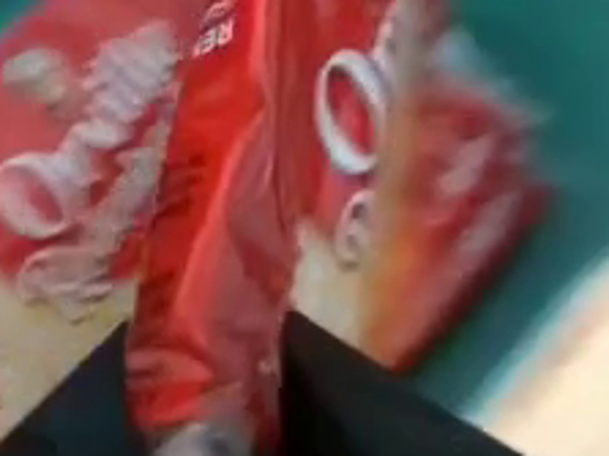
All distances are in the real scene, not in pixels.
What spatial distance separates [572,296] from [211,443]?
140 mm

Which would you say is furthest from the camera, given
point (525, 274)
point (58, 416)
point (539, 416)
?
point (539, 416)

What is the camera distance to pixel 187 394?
78 mm

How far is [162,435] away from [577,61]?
7.40 inches

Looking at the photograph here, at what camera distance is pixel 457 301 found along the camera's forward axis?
0.214 m

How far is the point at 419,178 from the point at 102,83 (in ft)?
0.253

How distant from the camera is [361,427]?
3.00 inches

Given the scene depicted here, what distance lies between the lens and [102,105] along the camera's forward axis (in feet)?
0.631

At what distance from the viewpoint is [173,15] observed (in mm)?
204

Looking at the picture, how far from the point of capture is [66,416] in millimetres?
74

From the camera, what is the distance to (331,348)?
0.094m

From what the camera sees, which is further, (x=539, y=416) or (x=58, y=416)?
(x=539, y=416)

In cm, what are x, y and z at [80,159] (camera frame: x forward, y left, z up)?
(18.7, 4.9, 1.5)

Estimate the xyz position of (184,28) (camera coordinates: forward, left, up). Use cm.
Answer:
(20.3, 2.8, 4.6)

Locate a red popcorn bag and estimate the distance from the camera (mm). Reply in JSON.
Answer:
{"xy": [296, 39], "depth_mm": 99}

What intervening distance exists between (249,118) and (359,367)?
0.087ft

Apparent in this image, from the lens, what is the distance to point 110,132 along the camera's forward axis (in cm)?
19.1
